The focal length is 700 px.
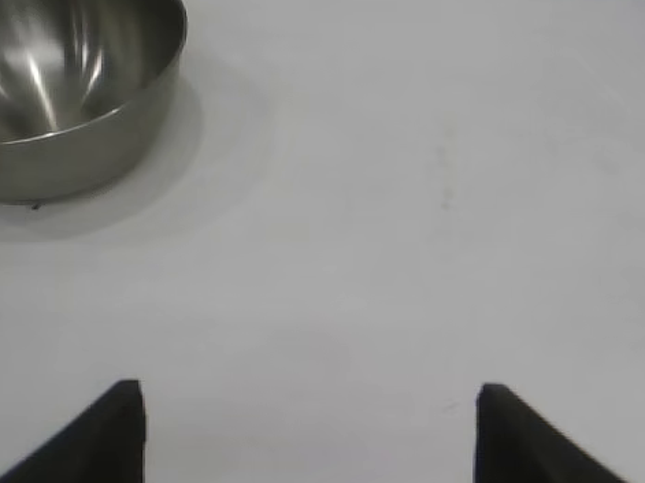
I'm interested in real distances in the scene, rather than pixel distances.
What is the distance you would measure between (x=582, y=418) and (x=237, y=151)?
0.944 feet

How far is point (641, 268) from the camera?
1.443 ft

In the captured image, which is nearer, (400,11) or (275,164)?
(275,164)

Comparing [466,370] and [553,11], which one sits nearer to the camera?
[466,370]

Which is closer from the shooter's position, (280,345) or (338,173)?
(280,345)

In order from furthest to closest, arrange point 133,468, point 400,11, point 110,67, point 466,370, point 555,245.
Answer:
point 400,11 > point 110,67 > point 555,245 > point 466,370 > point 133,468

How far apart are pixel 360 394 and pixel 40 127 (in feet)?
1.04

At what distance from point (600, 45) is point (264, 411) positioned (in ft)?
1.45

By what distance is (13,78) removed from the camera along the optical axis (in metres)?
0.53

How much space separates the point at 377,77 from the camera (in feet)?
1.88

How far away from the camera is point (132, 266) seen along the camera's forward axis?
0.43m

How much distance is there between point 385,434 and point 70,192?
25.3 centimetres

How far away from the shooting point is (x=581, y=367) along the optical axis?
0.39m

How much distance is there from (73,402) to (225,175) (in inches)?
7.45

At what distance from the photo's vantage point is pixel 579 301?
421 millimetres

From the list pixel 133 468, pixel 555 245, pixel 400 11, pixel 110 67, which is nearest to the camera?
pixel 133 468

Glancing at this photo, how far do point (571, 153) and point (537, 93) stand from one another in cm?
7.4

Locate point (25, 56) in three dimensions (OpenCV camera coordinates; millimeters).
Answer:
(-226, -141, 538)

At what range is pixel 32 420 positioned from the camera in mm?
361

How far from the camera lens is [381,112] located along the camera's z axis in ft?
1.78

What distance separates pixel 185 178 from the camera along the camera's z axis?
0.49 metres

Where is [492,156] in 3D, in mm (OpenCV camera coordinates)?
(122, -61, 510)

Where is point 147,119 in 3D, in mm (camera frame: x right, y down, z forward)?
(-112, -78, 448)
